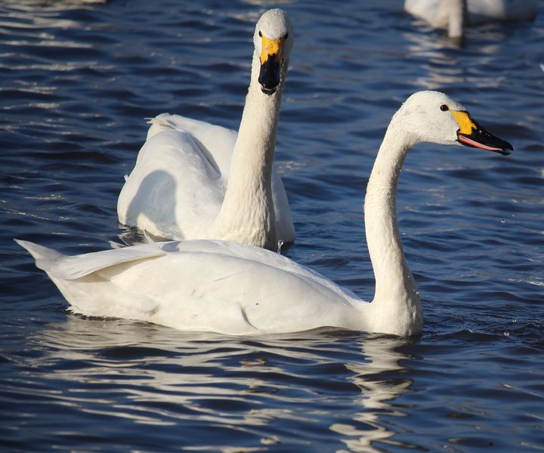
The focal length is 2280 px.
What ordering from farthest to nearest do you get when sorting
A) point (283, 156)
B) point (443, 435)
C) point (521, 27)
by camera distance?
point (521, 27)
point (283, 156)
point (443, 435)

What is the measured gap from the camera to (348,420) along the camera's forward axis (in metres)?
11.1

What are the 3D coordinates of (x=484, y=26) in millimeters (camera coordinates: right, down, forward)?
(3251, -3066, 34875)

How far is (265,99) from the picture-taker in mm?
16500

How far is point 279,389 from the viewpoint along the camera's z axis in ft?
38.7

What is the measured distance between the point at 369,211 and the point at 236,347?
1561 mm

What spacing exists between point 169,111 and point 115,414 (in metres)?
14.4

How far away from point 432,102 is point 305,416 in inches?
122

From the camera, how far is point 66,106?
79.8 ft

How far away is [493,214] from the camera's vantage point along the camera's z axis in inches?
814

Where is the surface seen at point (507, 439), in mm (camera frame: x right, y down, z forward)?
(1149, 1039, 11141)

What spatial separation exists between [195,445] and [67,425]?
2.14 feet

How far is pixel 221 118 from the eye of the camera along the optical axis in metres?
25.3

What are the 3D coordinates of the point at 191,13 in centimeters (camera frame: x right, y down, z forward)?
(-116, -308, 3294)

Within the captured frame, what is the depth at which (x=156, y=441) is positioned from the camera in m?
10.4

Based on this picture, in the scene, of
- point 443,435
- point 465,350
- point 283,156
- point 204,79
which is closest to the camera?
point 443,435

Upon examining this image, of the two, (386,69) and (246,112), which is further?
(386,69)

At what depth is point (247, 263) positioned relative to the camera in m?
13.5

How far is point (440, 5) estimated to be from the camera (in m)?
32.9

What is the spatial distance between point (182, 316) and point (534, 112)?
14.2m

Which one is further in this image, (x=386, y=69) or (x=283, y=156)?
(x=386, y=69)

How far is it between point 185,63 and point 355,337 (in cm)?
1553

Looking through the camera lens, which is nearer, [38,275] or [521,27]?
[38,275]
